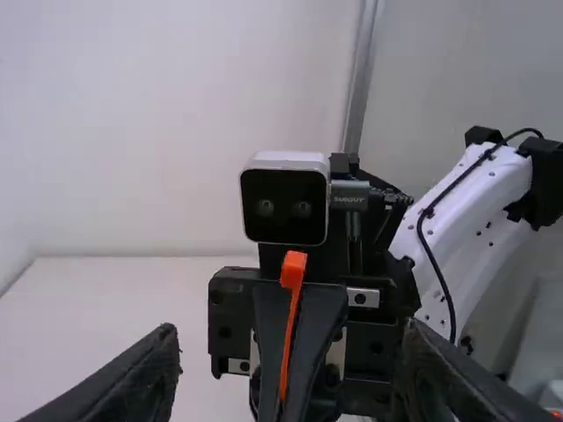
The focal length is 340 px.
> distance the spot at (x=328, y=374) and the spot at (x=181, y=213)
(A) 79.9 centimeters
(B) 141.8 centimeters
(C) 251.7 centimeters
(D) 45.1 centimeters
A
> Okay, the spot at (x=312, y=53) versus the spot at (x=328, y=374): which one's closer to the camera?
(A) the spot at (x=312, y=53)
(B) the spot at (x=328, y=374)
B
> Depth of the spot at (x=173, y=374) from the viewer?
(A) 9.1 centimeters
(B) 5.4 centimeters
A
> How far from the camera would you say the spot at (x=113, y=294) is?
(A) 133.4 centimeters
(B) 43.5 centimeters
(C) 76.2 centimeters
C
